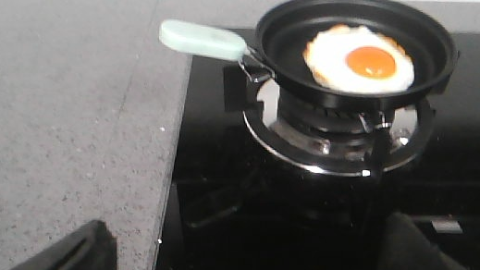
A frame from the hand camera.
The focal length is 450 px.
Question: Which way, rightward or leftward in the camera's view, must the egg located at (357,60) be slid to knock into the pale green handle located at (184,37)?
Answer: leftward

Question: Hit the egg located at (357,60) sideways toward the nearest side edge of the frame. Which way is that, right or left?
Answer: right

